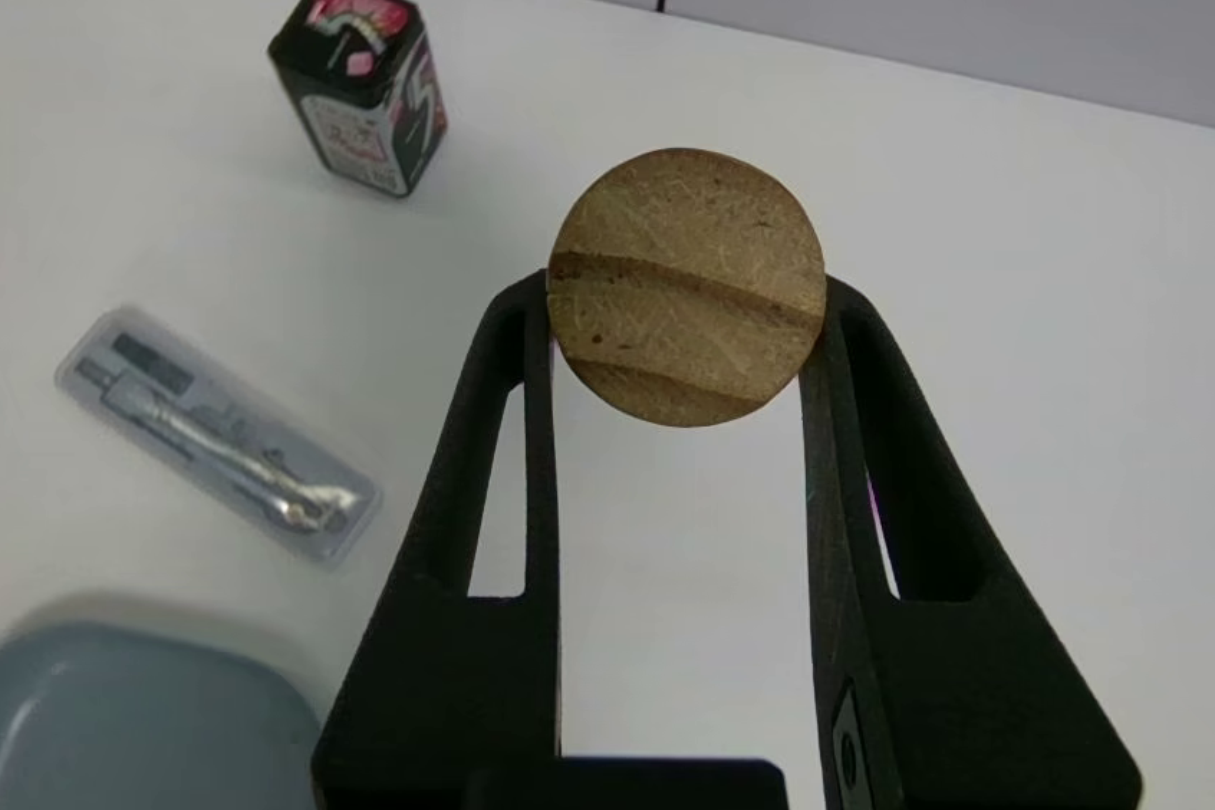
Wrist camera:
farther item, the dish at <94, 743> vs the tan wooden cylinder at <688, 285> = The dish.
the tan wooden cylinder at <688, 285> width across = 2.6 cm.
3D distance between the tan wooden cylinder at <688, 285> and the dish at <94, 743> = 32.0 cm.
